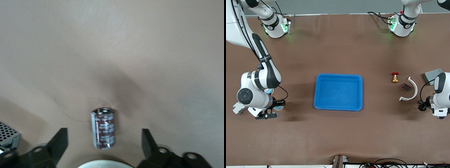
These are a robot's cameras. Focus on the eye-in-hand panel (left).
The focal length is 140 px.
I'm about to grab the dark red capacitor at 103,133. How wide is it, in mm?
28

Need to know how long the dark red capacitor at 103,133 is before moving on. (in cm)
5.2

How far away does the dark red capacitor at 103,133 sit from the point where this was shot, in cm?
16.9

